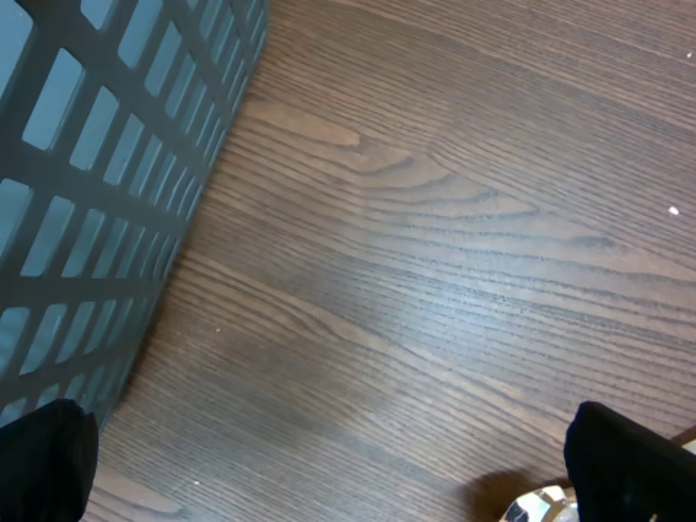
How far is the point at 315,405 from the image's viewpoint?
321 mm

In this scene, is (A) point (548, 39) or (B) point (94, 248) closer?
(B) point (94, 248)

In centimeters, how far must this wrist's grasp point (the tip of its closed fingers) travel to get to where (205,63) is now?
20.3

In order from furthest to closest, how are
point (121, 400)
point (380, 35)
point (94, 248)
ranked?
point (380, 35), point (121, 400), point (94, 248)

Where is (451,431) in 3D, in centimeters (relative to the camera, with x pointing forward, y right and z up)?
(32.2, 6.9, -11.5)

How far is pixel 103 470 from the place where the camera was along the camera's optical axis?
12.35 inches

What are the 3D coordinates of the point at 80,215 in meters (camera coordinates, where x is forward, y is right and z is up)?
(0.168, -0.100, 0.017)

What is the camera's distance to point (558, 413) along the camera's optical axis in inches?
12.75

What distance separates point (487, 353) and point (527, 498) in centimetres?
9.0

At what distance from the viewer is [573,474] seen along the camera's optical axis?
0.309 ft

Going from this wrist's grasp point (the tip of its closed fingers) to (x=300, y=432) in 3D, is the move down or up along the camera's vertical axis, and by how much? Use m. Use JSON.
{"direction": "down", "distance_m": 0.083}

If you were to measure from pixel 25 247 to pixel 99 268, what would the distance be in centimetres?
6.1

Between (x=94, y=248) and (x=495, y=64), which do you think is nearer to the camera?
(x=94, y=248)

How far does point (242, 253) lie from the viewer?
12.89 inches

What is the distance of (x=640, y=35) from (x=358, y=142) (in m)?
0.213

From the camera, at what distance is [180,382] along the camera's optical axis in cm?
32.0

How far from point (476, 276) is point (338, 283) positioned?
95 mm

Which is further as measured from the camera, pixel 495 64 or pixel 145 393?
pixel 495 64

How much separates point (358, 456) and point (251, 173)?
0.209 m

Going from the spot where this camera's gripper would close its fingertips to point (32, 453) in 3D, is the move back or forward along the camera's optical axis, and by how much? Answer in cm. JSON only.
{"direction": "back", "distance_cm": 2.1}

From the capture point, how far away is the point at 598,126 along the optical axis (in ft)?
1.116

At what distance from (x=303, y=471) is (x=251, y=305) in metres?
0.119

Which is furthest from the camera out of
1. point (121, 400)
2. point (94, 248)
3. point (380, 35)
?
point (380, 35)

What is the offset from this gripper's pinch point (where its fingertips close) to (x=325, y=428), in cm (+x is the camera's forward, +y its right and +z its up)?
(22.5, -0.8, -8.0)

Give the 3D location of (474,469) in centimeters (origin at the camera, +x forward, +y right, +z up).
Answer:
(32.0, 8.4, -13.9)

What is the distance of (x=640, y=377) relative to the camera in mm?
327

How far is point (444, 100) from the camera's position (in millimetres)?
339
